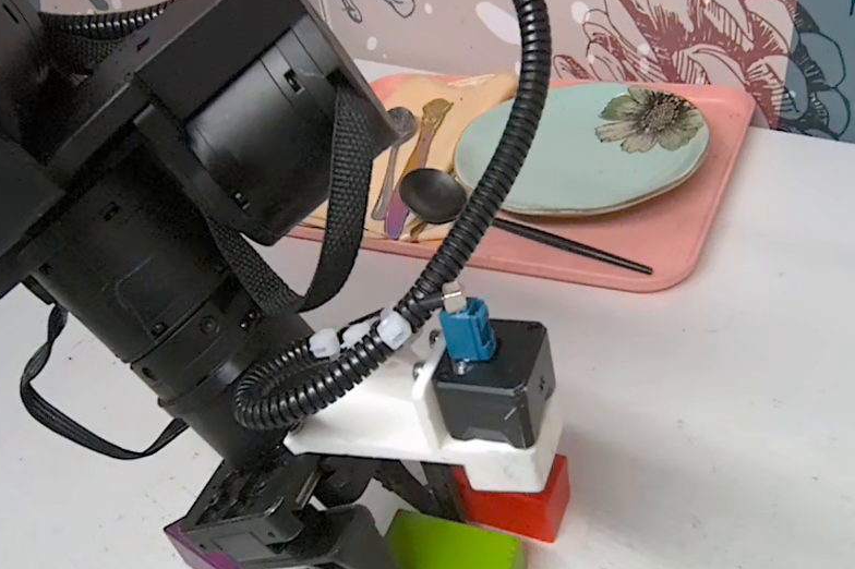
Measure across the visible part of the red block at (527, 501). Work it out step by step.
True size ≈ 5.2 cm
Edges: (463, 509), (569, 496)
Apparent size = √((569 − 463)² + (509 − 496)²) = 107 px
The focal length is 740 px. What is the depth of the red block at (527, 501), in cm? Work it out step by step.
Depth = focal length × true size / apparent size = 740 × 5.2 / 107 = 36.0 cm
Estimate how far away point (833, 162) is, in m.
0.544
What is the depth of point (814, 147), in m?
0.562
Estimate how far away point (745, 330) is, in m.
0.434
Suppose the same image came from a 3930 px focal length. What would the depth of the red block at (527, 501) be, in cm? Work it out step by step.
Depth = focal length × true size / apparent size = 3930 × 5.2 / 107 = 191.0 cm
